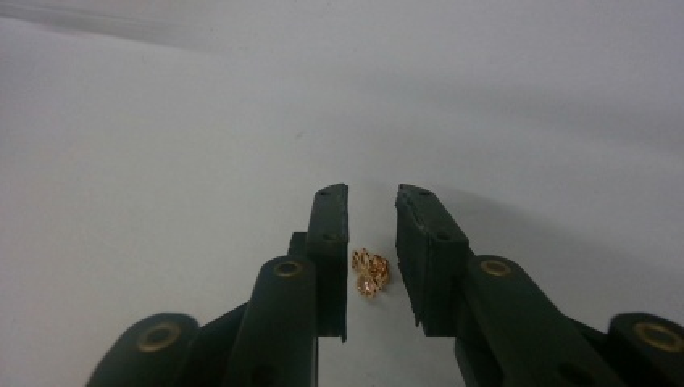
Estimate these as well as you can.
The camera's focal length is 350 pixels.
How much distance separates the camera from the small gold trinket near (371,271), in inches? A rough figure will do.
Roughly 5 inches

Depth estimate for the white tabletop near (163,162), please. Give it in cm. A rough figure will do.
Roughly 18 centimetres

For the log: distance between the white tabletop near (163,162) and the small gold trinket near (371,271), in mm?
Roughly 124 millimetres

